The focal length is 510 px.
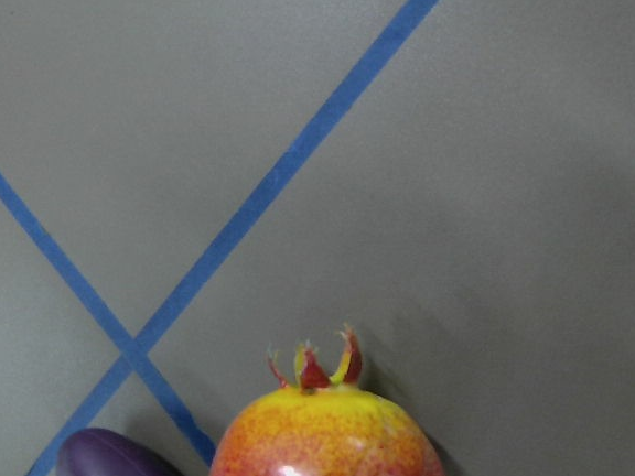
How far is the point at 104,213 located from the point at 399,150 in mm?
147

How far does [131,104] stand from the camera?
243 millimetres

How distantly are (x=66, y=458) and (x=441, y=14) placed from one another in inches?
9.28

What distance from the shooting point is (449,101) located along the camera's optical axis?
18.9 centimetres

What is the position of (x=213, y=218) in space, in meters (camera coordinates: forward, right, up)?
(0.225, -0.046, 0.009)

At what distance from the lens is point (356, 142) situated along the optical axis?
0.20 metres

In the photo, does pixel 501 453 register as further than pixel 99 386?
No

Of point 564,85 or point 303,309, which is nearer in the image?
point 564,85

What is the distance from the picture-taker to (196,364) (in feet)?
0.75

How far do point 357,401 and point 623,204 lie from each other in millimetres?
109

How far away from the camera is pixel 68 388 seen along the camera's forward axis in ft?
0.83

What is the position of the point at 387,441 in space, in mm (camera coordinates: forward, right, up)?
(147, 20, -58)

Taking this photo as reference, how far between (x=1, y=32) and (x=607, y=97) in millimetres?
299

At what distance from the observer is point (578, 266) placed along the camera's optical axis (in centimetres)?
17.3

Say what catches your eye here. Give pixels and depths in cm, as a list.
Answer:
- fruit [324,449]: 14.1 cm

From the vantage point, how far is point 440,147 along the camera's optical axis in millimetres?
190

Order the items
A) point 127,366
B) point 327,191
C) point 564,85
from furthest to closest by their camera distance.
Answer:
point 127,366 → point 327,191 → point 564,85

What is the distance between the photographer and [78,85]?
0.836 ft
